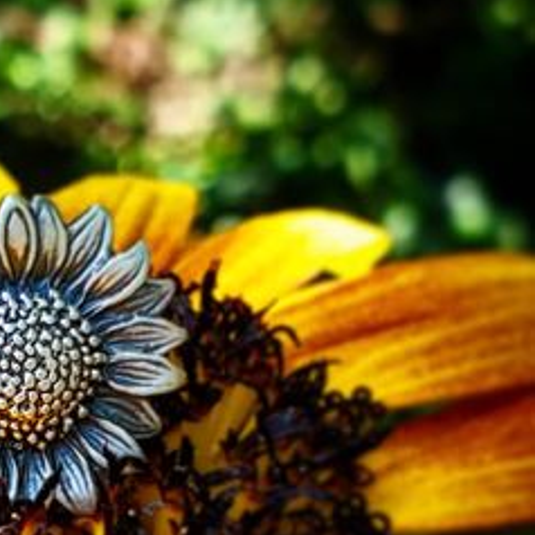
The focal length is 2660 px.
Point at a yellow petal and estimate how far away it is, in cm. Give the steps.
Position in the image: (286, 252)
Opposite edges: (176, 270), (390, 239)
Size in pixels = sqrt((390 - 176)^2 + (270 - 239)^2) = 216 px
Actual size: about 1.4 cm
Depth = focal length * actual size / size in pixels = 2660 * 1.4 / 216 = 17.2 cm
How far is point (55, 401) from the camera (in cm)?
14.7
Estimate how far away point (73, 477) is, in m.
0.144
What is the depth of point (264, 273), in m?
0.173
